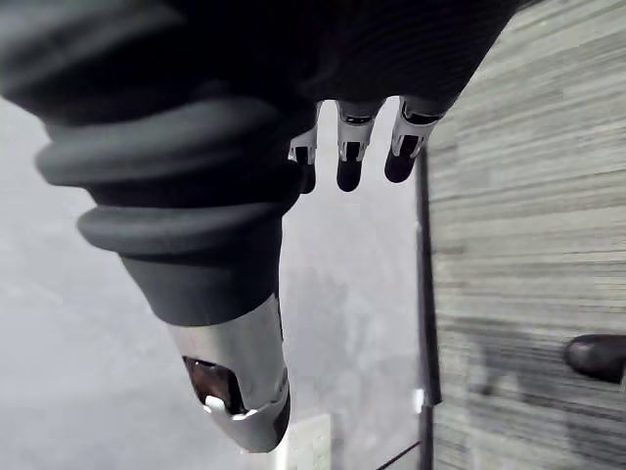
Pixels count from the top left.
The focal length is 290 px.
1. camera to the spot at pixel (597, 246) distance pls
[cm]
49.5 cm
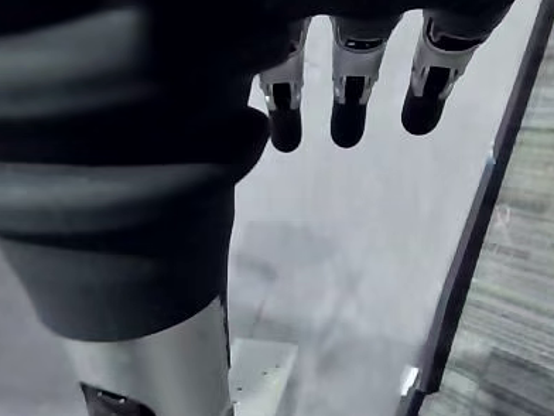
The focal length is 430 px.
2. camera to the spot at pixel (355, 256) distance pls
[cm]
46.7 cm
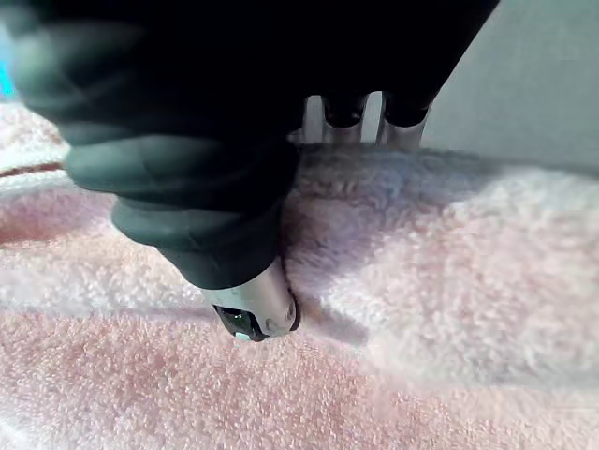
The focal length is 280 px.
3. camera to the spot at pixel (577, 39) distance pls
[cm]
12.7 cm
